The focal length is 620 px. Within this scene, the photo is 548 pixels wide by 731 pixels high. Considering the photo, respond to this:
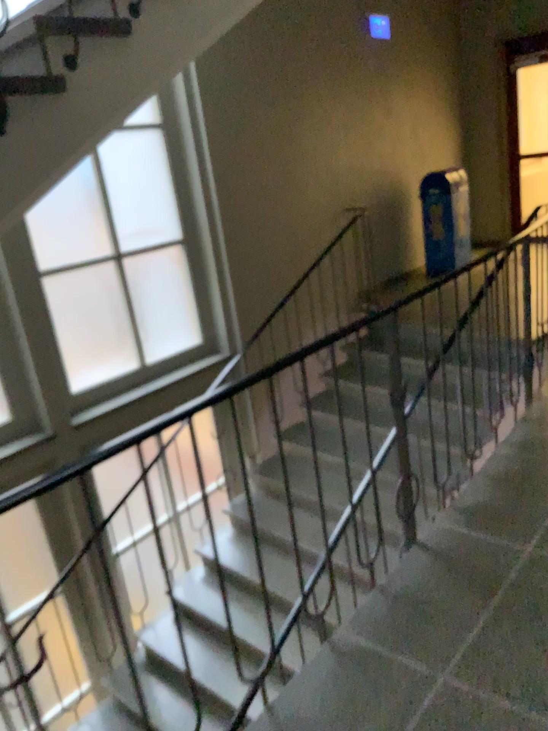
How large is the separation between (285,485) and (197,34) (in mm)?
2184

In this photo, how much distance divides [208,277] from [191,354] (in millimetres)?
634

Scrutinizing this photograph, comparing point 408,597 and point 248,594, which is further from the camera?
point 248,594

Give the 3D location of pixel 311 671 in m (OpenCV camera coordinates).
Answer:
(0.11, 0.93, 1.83)

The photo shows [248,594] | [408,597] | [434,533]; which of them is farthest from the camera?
[248,594]

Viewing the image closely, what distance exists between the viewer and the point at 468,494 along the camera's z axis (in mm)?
2631

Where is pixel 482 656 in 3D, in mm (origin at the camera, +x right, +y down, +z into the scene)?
(597, 852, 1755)

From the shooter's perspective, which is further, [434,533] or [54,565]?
[54,565]

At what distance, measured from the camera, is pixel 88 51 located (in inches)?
77.1

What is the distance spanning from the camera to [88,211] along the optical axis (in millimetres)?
4191

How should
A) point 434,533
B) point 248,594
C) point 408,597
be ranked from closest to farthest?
1. point 408,597
2. point 434,533
3. point 248,594

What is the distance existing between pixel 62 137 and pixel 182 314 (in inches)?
120

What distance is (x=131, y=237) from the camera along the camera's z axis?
449 centimetres

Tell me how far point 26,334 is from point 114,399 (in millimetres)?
821

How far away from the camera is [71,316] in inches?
164

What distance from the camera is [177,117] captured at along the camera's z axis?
4543mm

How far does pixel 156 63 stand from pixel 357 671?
208 cm

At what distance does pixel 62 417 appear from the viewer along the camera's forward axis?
4027mm

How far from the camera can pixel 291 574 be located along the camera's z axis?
4.03 m

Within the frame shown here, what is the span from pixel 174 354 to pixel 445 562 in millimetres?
3122

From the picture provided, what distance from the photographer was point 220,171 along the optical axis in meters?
4.89

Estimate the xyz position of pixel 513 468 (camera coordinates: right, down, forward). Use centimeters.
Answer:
(106, 49, 270)
